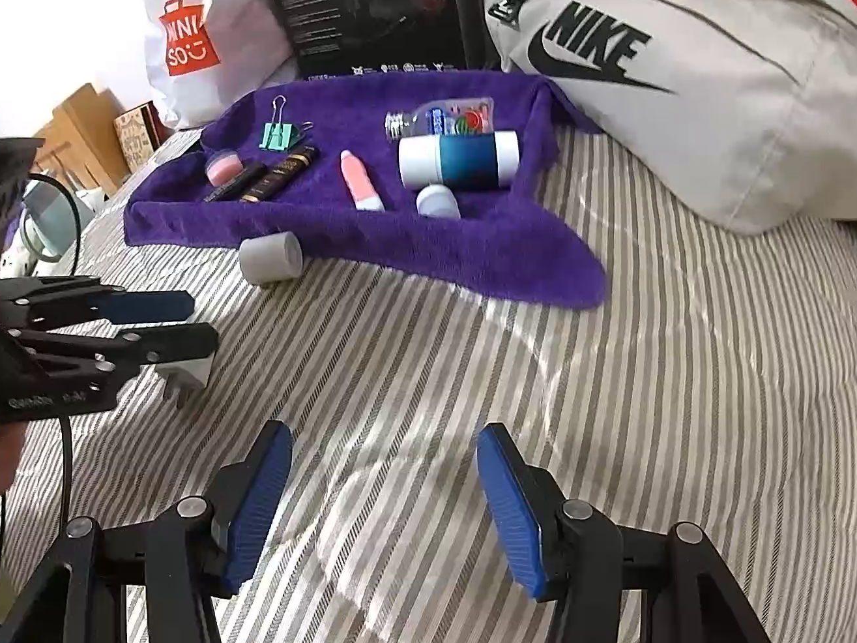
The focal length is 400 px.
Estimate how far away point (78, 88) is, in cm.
60.4
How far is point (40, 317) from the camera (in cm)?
15.9
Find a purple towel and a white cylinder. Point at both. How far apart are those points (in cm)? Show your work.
Purple towel: pixel (508, 250), depth ≈ 17.9 cm
White cylinder: pixel (270, 259), depth ≈ 22.8 cm
Difference across the image ≈ 12.6 cm
Depth difference = 22.8 - 17.9 = 4.9 cm
Distance = sqrt(difference across the image^2 + depth difference^2) = sqrt(12.6^2 + 4.9^2) = 13.5 cm
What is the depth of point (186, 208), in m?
0.268
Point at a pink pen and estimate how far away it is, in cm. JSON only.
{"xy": [352, 171], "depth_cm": 27.1}
